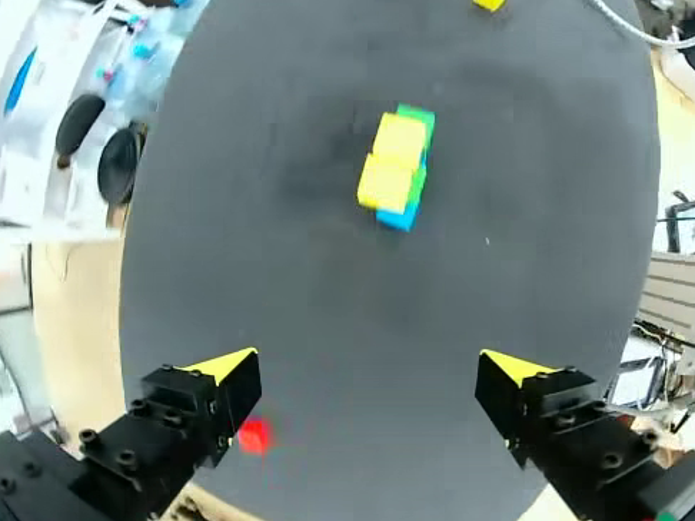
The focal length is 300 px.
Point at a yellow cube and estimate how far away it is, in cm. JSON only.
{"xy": [383, 188], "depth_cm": 19.6}
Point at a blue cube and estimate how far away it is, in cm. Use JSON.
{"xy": [402, 222], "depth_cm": 25.4}
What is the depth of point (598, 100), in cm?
24.6
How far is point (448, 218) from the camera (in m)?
0.277
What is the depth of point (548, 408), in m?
0.061
